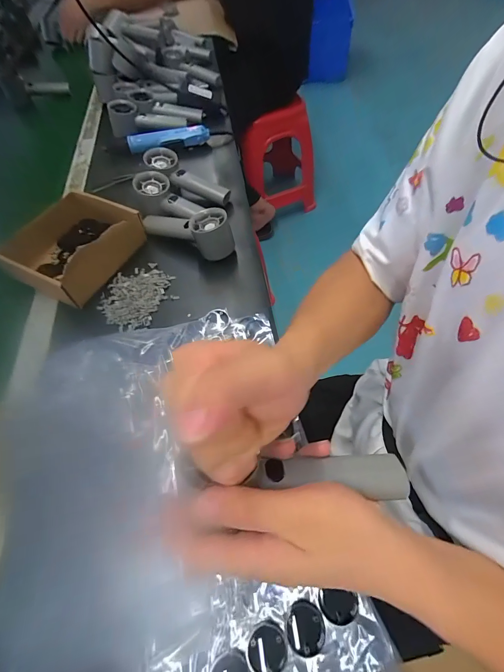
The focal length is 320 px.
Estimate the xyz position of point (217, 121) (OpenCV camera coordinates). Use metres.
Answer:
(-0.085, -0.531, 0.792)

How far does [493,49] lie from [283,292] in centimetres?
160.8

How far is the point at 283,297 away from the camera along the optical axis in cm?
181.7

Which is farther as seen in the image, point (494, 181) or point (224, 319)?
point (224, 319)

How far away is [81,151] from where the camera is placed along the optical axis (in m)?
0.69

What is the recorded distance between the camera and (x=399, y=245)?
0.939 feet

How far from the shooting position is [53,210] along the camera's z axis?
1.681 feet

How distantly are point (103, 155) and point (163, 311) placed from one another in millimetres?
431

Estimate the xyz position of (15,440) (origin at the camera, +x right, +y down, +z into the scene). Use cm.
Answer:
(-25.5, 11.2, 34.5)

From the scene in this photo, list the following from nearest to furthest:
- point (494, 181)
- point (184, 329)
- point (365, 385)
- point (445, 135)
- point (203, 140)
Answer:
point (494, 181)
point (445, 135)
point (184, 329)
point (365, 385)
point (203, 140)

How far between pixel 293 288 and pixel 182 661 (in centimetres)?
173.6

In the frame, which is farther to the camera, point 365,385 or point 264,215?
point 264,215

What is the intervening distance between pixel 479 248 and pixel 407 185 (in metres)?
0.10

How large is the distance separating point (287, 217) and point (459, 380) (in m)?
1.53

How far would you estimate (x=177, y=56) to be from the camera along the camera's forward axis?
82.0 cm

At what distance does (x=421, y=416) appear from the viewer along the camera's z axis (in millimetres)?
297

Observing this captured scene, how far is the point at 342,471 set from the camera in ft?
0.75

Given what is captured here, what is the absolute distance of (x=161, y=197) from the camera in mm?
515

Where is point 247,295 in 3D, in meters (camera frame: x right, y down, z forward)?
(-0.007, -0.061, 0.482)

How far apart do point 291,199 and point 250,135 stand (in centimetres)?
40.5

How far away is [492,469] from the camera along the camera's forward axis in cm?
22.2

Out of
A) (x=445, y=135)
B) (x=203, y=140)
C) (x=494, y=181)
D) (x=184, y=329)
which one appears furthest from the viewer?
(x=203, y=140)

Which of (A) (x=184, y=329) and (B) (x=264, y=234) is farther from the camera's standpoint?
(B) (x=264, y=234)
